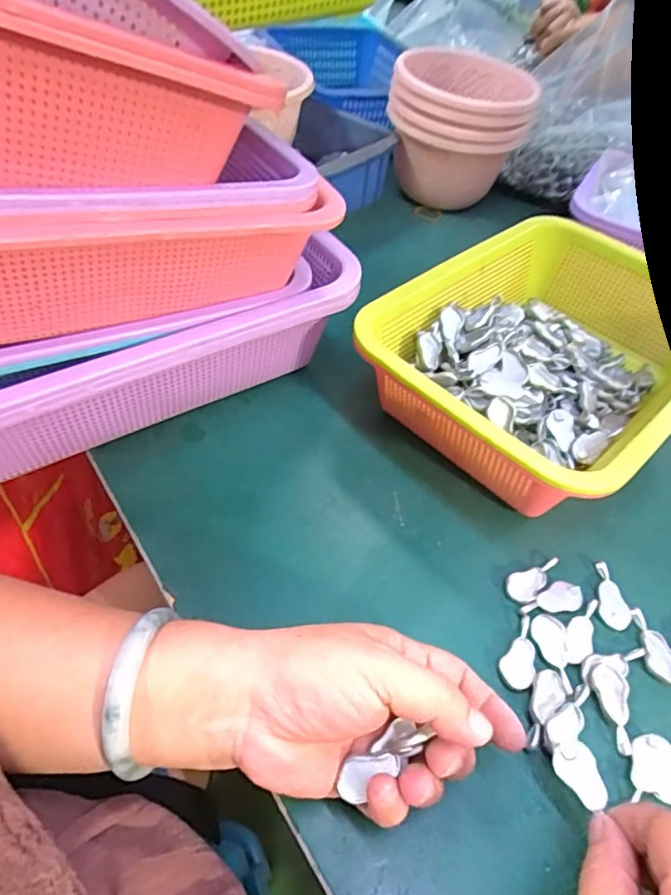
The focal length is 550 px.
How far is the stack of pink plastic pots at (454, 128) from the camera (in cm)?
63.5
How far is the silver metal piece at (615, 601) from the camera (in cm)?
33.2
